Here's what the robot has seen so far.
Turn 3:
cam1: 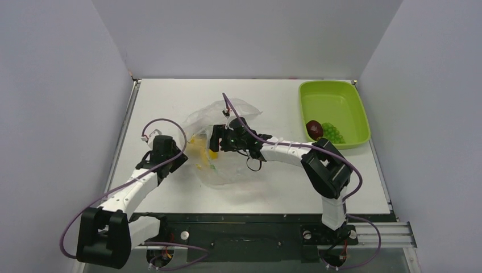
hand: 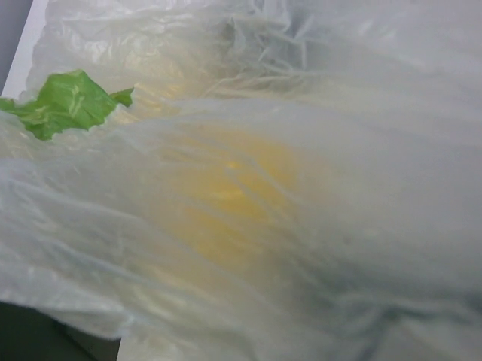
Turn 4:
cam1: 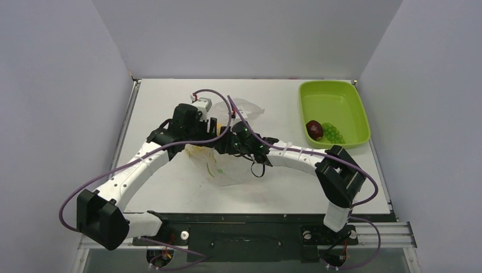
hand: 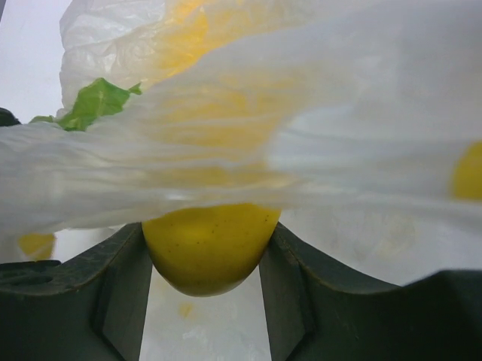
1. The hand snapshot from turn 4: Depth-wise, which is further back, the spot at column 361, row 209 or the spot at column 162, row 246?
The spot at column 361, row 209 is further.
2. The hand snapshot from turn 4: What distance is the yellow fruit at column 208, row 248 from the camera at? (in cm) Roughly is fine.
It's about 10 cm away.
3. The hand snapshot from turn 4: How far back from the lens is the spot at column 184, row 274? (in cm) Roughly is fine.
Its depth is about 10 cm.
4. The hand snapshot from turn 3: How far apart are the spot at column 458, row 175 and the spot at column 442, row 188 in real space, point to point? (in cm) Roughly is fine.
1 cm or so.
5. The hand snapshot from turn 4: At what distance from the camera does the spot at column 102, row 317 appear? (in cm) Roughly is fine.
Roughly 7 cm from the viewpoint.
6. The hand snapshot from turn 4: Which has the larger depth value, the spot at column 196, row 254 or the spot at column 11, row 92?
The spot at column 11, row 92, it's more distant.
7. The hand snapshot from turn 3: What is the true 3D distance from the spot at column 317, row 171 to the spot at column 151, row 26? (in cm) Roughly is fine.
Best guess: 20 cm.
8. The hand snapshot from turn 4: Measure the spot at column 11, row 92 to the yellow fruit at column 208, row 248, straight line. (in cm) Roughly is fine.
About 43 cm apart.
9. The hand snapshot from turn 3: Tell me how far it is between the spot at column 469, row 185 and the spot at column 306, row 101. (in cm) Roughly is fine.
Close to 10 cm.
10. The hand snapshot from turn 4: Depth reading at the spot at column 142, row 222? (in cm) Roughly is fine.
That's 12 cm.
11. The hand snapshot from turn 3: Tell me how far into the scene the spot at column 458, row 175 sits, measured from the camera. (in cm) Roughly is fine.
It's 18 cm away.
